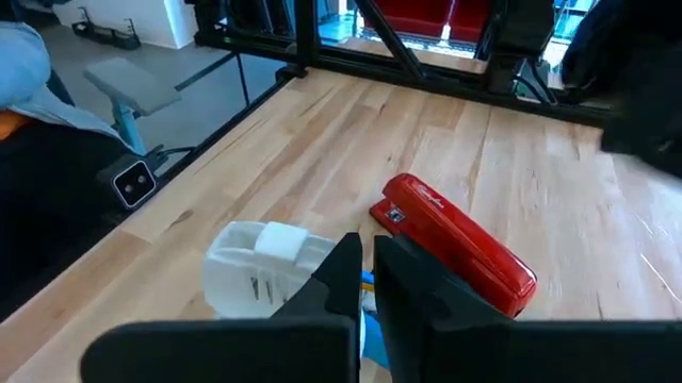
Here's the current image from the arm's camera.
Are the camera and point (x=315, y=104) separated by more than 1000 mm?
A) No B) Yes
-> A)
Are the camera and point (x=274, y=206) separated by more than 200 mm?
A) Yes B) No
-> A)
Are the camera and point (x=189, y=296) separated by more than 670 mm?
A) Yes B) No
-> B)
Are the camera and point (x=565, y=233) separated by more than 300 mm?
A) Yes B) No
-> A)
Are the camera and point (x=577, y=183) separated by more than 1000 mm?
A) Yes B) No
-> B)
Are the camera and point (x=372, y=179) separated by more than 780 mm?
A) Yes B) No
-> B)
